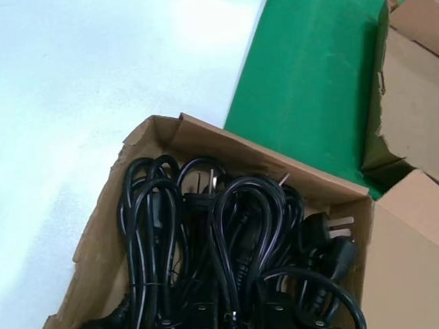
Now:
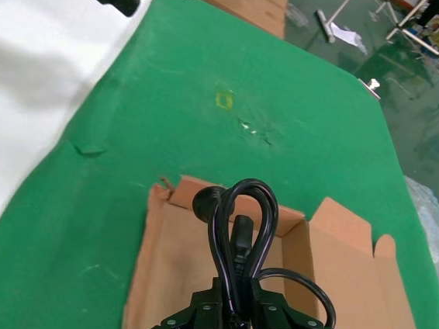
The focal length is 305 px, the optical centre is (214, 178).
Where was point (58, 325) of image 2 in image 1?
[316, 85]
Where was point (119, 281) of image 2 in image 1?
[351, 69]
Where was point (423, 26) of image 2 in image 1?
out of view
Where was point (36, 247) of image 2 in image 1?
[294, 28]
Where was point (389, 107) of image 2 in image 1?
out of view
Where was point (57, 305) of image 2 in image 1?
[313, 72]
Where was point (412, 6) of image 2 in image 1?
out of view
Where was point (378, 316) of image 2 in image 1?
out of view
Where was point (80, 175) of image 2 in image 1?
out of view
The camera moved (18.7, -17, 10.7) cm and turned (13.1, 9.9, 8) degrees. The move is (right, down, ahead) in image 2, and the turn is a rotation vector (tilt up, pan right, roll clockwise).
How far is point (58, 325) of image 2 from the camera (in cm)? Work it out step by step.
Match in image 1: (316, 85)
Lens distortion: small
Corrected for the turn = (316, 85) rotated by (-13.1, -9.9, -8) degrees = (249, 151)
Shift in x = 249 - 58 = 191 px
Pixels from centre = 249 - 214 = 35 px
Depth = (focal length × move right - pixels from centre × move ahead) / shift = (305 × 18.7 - 35 × 10.7) / 191 = (5703.5 - 374.5) / 191 = 5329 / 191 = 27.9 cm
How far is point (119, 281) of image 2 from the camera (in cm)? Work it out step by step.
Match in image 1: (351, 69)
Lens distortion: small
Corrected for the turn = (351, 69) rotated by (-13.1, -9.9, -8) degrees = (276, 134)
Shift in x = 276 - 119 = 157 px
Pixels from centre = 276 - 214 = 62 px
Depth = (focal length × move right - pixels from centre × move ahead) / shift = (305 × 18.7 - 62 × 10.7) / 157 = (5703.5 - 663.4) / 157 = 5040.1 / 157 = 32.1 cm
